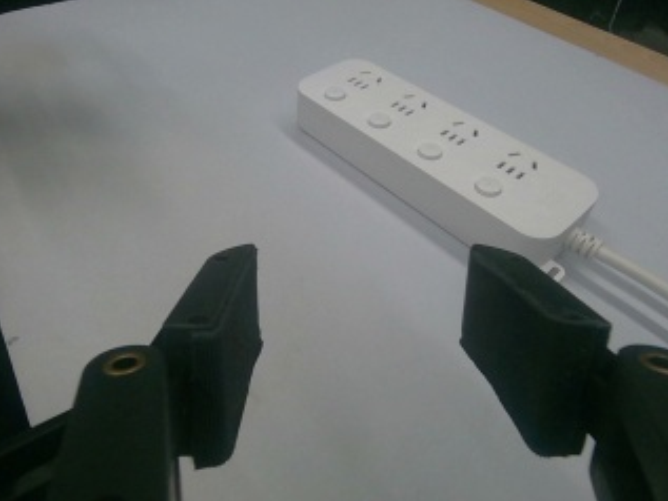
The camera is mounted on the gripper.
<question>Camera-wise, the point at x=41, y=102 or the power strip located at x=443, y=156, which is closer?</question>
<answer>power strip located at x=443, y=156</answer>
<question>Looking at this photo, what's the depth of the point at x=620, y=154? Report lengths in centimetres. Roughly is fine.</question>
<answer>33</answer>
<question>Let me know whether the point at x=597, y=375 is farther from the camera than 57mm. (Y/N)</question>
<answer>Y</answer>
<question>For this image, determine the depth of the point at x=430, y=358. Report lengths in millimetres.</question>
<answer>222</answer>
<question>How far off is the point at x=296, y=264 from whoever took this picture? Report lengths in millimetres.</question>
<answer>256</answer>
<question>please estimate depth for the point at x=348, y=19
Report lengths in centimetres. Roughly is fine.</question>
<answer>46</answer>
